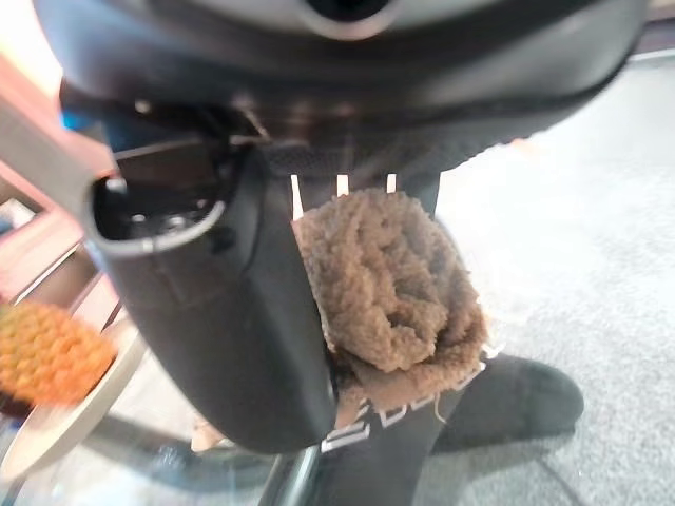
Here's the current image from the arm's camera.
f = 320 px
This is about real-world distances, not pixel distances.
Point (656, 406) is how far from point (507, 293)? Answer: 24.5 cm.
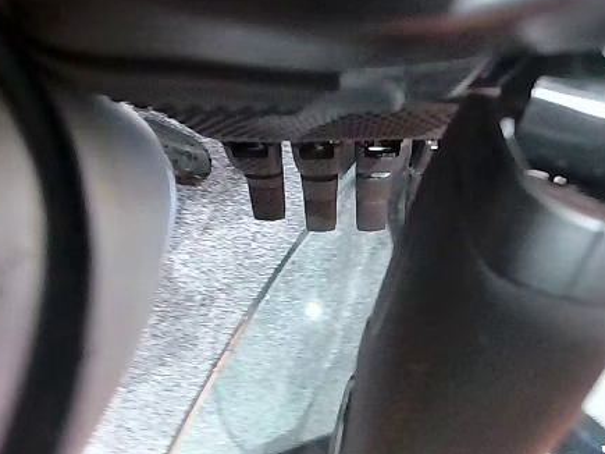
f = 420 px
Point (4, 266) is how far from point (109, 439)? Answer: 69.6 cm.
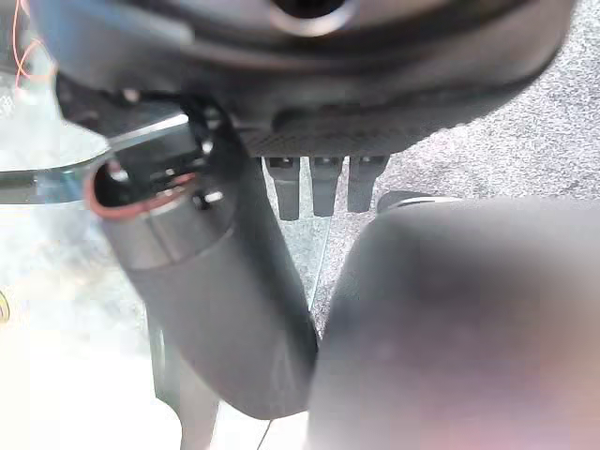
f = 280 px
Point (433, 354) is how far from point (583, 398)? Answer: 3.1 cm.
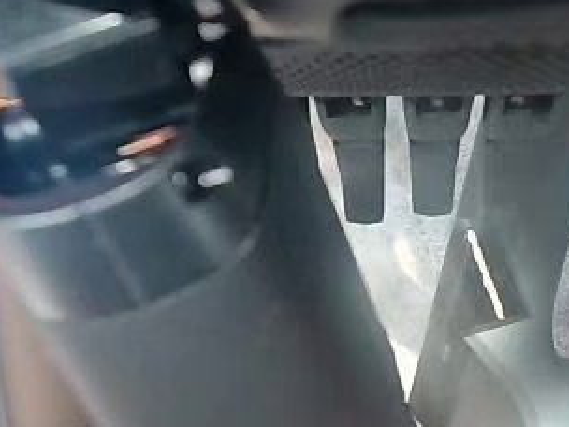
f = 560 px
Point (55, 42) is how far from point (141, 83)? Answer: 0.9 cm.
